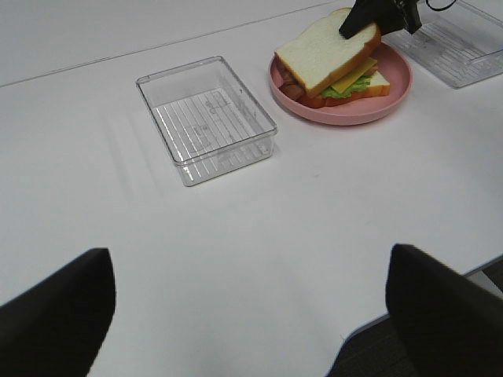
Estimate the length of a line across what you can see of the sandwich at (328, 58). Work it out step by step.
Physical span: about 13.6 cm
Edges: (277, 68), (372, 50)
Span in pixels = sqrt((372 - 277)^2 + (68 - 50)^2) = 97 px
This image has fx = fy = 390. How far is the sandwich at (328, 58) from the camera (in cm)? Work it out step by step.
Distance = focal length * physical span / span in pixels = 390 * 13.6 / 97 = 54.7 cm
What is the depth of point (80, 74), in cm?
65.3
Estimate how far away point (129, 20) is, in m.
0.78
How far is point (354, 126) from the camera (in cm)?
54.0
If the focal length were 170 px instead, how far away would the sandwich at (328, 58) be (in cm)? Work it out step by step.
Distance = focal length * physical span / span in pixels = 170 * 13.6 / 97 = 23.8 cm
